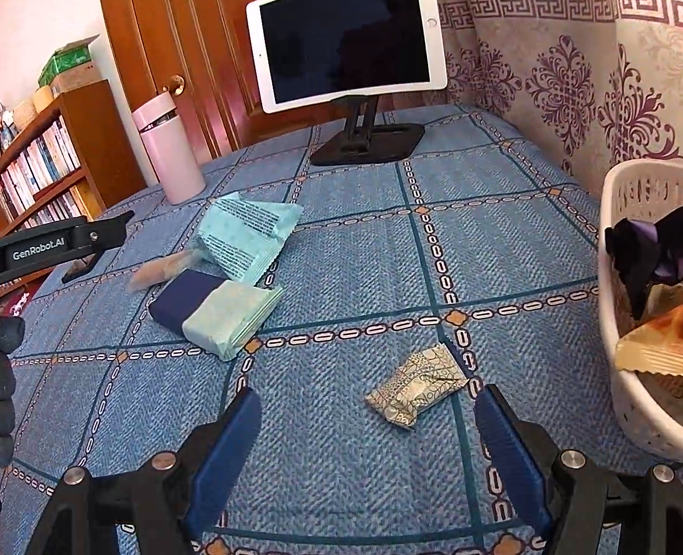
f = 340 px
The camera is separated from the small patterned packet at pixel (416, 386) by 14.5 centimeters.
The range from the camera to the point at (378, 427) is 15.0 centimeters.
The point at (348, 544) lies at roughly 10.9 centimeters from the camera.
The distance of the point at (378, 427) from the small patterned packet at pixel (416, 386) is about 2.7 centimeters.
Checking the point at (625, 451) against the point at (268, 108), the farther from the camera turns out to be the point at (268, 108).
The depth of the point at (554, 291) is 18.1 centimeters.
